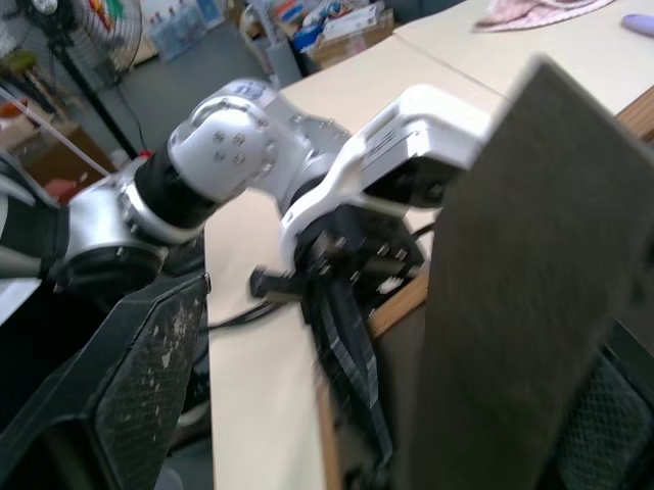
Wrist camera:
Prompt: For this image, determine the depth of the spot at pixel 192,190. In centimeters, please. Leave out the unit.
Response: 24.7

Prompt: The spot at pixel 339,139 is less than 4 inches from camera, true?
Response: no

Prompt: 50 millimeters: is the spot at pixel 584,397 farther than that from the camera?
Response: yes

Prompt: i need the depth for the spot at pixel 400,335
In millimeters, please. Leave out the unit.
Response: 131

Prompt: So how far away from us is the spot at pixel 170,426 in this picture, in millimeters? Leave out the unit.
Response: 75

